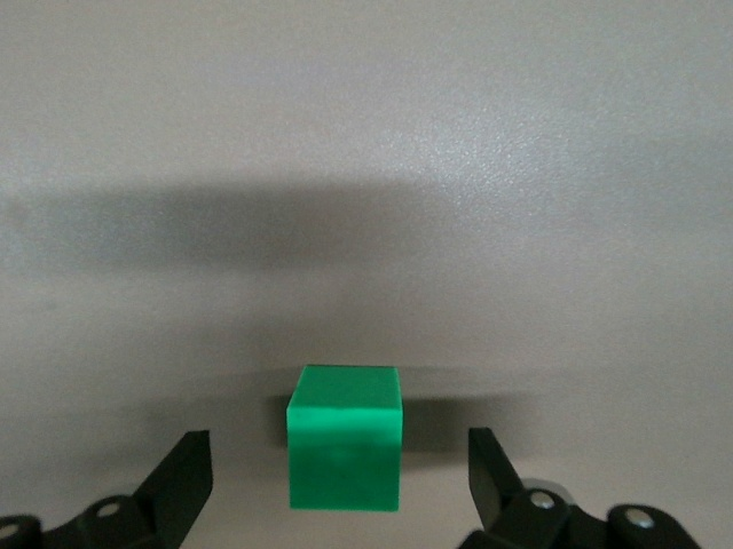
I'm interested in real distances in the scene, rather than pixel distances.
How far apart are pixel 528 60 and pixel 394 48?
44 millimetres

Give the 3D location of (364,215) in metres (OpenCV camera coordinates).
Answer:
(-0.002, -0.021, 0.154)

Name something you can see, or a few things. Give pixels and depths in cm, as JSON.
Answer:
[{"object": "green cube", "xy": [346, 452], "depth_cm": 13.5}]

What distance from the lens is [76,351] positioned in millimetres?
164

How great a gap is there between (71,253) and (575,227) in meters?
0.179

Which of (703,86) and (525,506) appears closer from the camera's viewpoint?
(525,506)

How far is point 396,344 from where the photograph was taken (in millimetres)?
162

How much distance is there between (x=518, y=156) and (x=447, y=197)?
2.7cm

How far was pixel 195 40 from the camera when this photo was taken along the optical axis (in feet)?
0.472

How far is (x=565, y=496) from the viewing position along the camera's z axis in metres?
0.172

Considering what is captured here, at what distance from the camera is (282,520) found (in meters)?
0.176

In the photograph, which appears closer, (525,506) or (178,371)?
(525,506)

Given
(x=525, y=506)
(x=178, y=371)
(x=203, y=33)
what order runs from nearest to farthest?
(x=525, y=506) → (x=203, y=33) → (x=178, y=371)

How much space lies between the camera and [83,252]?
0.516 ft

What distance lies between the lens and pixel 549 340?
16.1cm

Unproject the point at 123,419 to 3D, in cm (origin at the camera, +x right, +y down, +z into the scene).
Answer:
(-9.4, 5.5, 16.9)

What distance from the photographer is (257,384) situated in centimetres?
16.6

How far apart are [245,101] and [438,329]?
0.339ft
